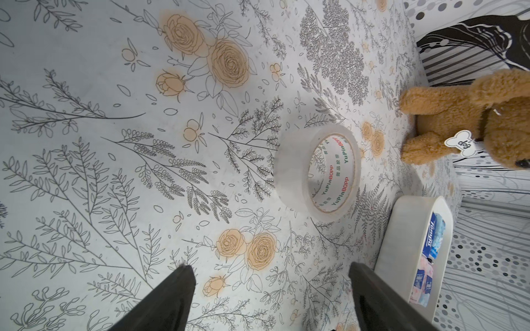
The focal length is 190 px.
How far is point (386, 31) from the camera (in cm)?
31.8
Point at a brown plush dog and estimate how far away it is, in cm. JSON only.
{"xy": [442, 106], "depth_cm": 33.0}
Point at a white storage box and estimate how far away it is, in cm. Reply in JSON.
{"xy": [400, 253], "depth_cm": 32.5}
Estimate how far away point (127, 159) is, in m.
0.136
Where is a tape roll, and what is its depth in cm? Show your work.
Position in the image: (328, 164)
Edges: (273, 172), (360, 172)
Apparent size = 360 - 273 = 87 px
Physical size ≈ 10.4 cm
Depth = focal length · physical size / apparent size = 190 · 10.4 / 87 = 22.7 cm
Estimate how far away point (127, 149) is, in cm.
13.5
